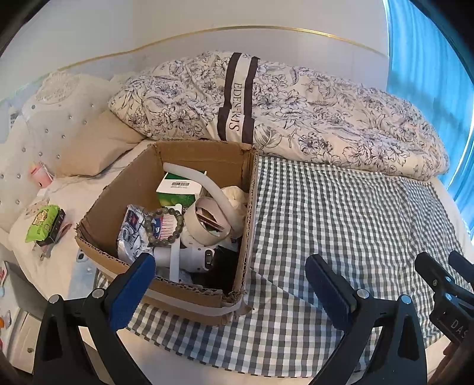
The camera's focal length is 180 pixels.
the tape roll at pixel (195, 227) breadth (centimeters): 7
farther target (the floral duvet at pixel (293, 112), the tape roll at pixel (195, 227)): floral duvet
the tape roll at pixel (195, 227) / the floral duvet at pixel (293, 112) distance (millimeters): 616
